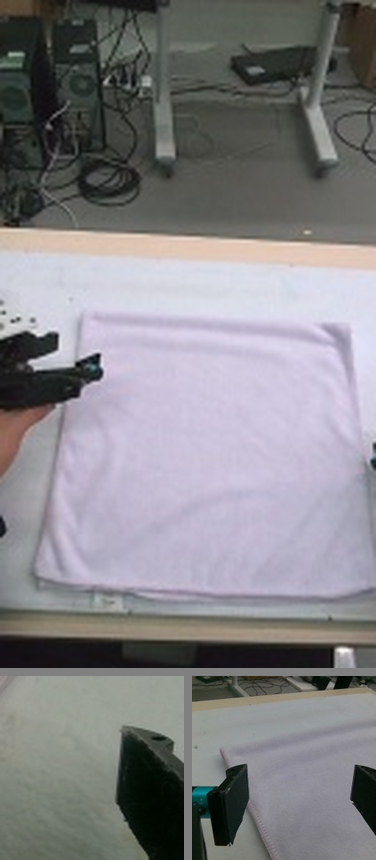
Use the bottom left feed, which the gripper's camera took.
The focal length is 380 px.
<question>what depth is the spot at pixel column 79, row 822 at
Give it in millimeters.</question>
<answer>Approx. 123 mm</answer>
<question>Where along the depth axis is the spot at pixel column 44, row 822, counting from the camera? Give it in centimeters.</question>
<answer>Approx. 12.0 cm</answer>
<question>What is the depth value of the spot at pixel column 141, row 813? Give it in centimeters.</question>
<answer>Approx. 9.5 cm</answer>
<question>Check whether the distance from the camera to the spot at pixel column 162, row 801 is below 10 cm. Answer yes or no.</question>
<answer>Yes</answer>
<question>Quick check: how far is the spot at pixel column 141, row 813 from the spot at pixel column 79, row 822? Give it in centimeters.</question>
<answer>Approx. 3.3 cm</answer>
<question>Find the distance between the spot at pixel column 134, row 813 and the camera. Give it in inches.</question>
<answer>Approx. 4.1 in</answer>
